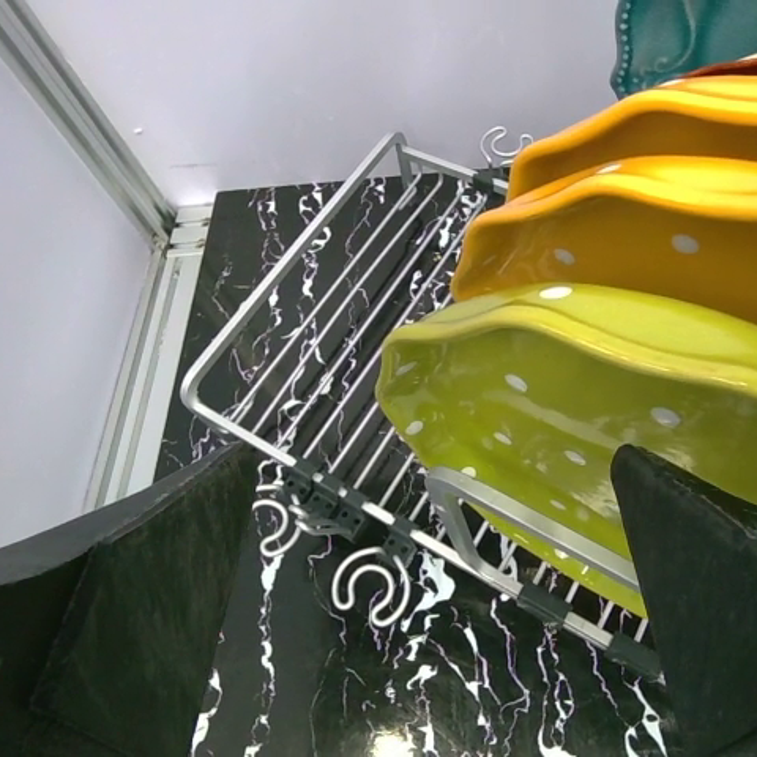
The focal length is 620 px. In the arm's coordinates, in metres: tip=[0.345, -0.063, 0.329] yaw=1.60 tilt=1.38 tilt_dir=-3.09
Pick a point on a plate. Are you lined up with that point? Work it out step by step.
Plate: at (519, 387)
Spot straight below the gripper: (487, 638)
Offset right in the picture ≈ 0.021 m
Offset up in the picture ≈ 0.030 m
Picture right, in the arm's axes = (cos(yaw), sin(yaw)) = (cos(1.60), sin(1.60)) = (-0.029, 1.000)
Picture up, in the arm's axes = (-sin(yaw), cos(yaw)) = (-1.000, -0.029)
Move = offset right · picture right + offset up · picture up = 0.021 · (-0.029, 1.000) + 0.030 · (-1.000, -0.029) = (-0.031, 0.020) m
Target = tip + move = (0.345, -0.063) + (-0.031, 0.020) = (0.314, -0.043) m
Length of the move = √((-0.031)² + 0.020²) = 0.037 m
Lined up (within 0.02 m)? 0.037 ≥ 0.02, so no
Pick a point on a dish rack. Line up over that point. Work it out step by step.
Dish rack: at (372, 511)
Spot straight below the gripper: (487, 638)
Offset right in the picture ≈ -0.072 m
Offset up in the picture ≈ 0.070 m
Picture right, in the arm's axes = (cos(yaw), sin(yaw)) = (cos(1.60), sin(1.60)) = (-0.029, 1.000)
Picture up, in the arm's axes = (-sin(yaw), cos(yaw)) = (-1.000, -0.029)
Move = offset right · picture right + offset up · picture up = -0.072 · (-0.029, 1.000) + 0.070 · (-1.000, -0.029) = (-0.068, -0.074) m
Target = tip + move = (0.345, -0.063) + (-0.068, -0.074) = (0.277, -0.137) m
Length of the move = √((-0.068)² + (-0.074)²) = 0.100 m
Lined up to begin with (within 0.02 m)? 0.100 ≥ 0.02, so no
